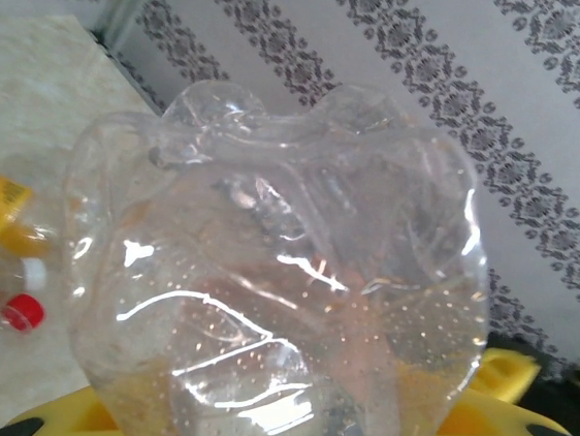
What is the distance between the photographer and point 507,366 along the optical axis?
183 mm

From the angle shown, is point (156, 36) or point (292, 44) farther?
point (156, 36)

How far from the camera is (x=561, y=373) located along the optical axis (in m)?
0.20

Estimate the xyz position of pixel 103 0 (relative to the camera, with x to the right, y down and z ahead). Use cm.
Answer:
(-30.4, -35.4, 66.0)

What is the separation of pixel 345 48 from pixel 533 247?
1.262ft

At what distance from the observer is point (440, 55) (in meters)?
0.53

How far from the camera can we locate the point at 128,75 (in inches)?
27.88

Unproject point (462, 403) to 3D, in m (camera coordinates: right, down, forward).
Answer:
(0.030, 0.032, 0.070)

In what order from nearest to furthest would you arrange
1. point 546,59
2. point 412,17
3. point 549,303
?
point 546,59
point 412,17
point 549,303

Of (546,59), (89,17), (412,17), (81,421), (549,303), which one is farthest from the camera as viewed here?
(89,17)

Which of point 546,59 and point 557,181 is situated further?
point 557,181

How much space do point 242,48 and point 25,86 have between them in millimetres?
308

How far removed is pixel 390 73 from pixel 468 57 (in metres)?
0.10

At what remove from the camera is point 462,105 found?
1.781 ft

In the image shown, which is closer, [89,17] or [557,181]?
[557,181]

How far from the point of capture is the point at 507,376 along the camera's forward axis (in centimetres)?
17.8

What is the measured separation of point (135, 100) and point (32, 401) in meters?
0.46

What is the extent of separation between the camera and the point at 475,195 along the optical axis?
0.58 metres

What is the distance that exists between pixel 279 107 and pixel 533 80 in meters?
0.35

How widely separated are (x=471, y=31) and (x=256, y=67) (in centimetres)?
30.6

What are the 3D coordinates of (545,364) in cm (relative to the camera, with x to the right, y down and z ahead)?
(12.2, 7.0, 19.2)

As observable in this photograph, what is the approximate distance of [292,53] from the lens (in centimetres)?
60.9

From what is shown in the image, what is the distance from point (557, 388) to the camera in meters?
0.20
